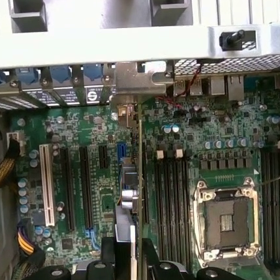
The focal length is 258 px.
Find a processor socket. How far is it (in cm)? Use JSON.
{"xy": [225, 218], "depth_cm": 29.2}
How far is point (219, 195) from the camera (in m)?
0.289
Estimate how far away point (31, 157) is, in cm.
26.9
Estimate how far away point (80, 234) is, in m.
0.283
